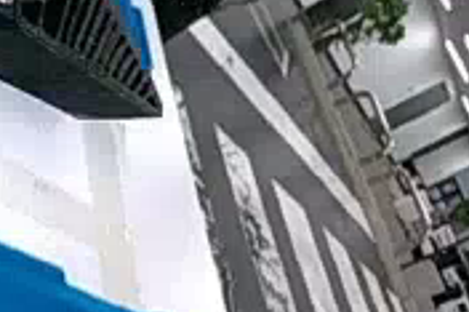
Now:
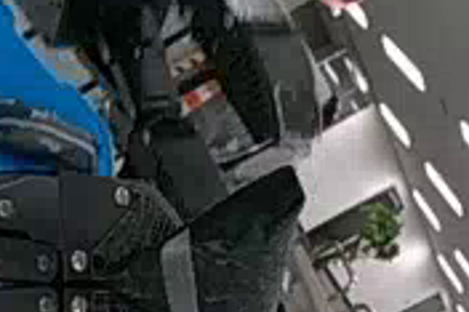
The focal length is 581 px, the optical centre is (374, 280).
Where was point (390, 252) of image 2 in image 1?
[395, 34]
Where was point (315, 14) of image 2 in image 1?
out of view
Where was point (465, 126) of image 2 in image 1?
out of view
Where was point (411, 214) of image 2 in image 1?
out of view
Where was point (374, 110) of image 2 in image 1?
out of view
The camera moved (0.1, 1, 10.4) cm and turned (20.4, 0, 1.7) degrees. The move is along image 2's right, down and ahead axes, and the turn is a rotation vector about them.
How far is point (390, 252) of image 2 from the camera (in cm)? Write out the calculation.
In image 1: (395, 34)
Lens distortion: small
Without the rotation = (395, 34) rotated by (-20.4, 0, -1.7) degrees = (390, 254)
Shift in y = 254 - 252 = 2 px, too small to triangulate
Estimated depth ≈ 879.8 cm
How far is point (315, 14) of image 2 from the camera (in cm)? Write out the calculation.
In image 1: out of view, so can't triangulate
Estimated depth ≈ 795.2 cm
